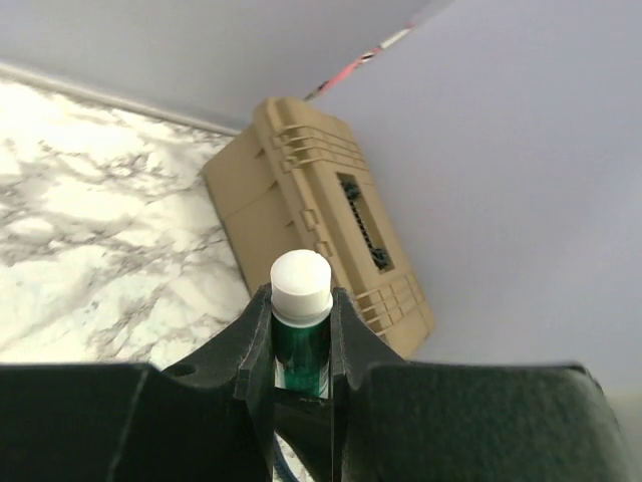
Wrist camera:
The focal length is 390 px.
Let me know the depth of pixel <572, 227>. Answer in mm. Answer in JSON. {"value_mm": 630}
From where the camera sits, does pixel <562, 153> lie nearer than pixel <35, 279>? Answer in JSON. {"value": false}
Relative to the camera, is pixel <431, 204> nearer than pixel <154, 80>? Answer in JSON. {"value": false}
